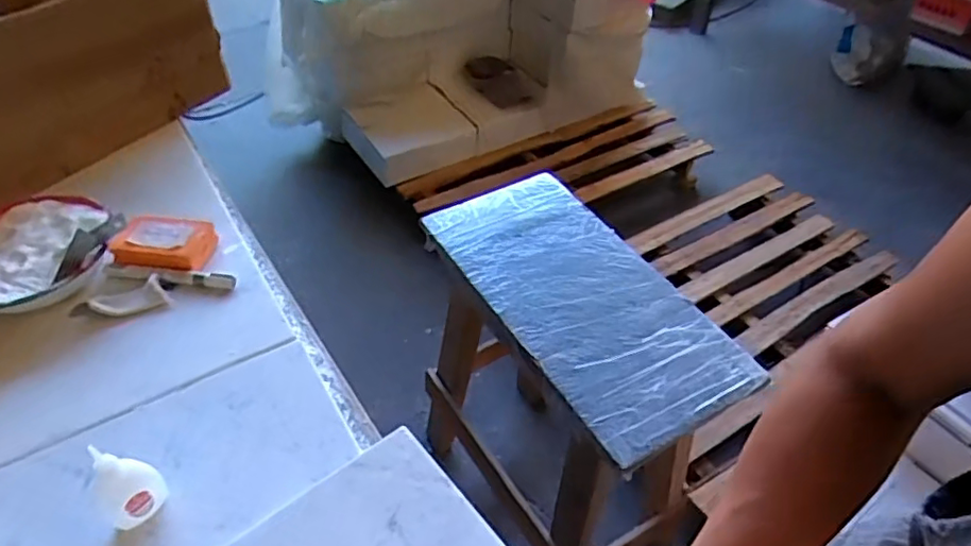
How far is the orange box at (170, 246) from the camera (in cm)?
69.7
